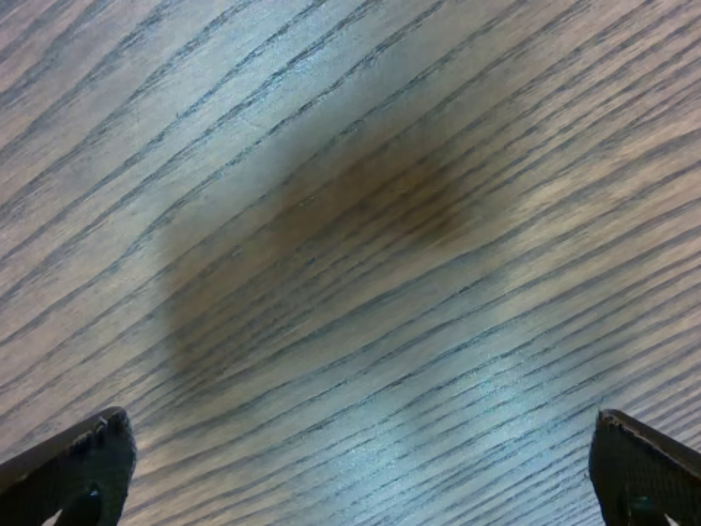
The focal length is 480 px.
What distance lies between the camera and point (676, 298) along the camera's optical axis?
148 mm

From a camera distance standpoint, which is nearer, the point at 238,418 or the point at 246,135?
the point at 246,135

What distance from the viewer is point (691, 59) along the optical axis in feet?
0.424

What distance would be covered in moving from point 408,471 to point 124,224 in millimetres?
121

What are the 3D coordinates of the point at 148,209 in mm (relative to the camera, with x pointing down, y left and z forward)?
(-15, 58, 137)

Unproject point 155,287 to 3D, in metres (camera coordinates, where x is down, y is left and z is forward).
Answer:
(0.007, 0.058, 0.143)

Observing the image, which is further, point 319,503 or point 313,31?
point 319,503

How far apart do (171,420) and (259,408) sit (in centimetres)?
2.9

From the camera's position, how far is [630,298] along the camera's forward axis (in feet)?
0.484

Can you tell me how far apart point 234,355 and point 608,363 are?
4.76 inches

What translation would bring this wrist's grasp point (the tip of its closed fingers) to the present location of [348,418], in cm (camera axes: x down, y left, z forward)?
(1.7, 0.2, 6.1)

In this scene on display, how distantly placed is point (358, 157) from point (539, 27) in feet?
0.197

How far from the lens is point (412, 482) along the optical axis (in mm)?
163

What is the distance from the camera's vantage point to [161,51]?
126 mm

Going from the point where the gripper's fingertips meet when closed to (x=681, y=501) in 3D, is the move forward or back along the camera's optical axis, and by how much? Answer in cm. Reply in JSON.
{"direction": "back", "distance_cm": 2.6}

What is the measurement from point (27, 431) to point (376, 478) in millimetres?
115

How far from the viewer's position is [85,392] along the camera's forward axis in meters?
0.151

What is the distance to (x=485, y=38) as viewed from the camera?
4.99 inches

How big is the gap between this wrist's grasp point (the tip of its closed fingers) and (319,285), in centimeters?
5.7

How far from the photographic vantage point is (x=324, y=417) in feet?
0.510

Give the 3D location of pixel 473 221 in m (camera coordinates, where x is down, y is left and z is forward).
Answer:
(-0.012, -0.037, 0.140)

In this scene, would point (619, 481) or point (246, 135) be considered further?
point (246, 135)

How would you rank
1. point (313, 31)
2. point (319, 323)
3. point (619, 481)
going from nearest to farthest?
point (619, 481)
point (313, 31)
point (319, 323)

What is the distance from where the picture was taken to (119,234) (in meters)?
0.138

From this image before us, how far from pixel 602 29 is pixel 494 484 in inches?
5.79

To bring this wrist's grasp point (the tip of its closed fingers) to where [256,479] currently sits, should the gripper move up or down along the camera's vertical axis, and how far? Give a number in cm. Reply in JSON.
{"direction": "down", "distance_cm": 3.9}

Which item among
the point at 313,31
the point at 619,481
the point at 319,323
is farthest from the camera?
the point at 319,323
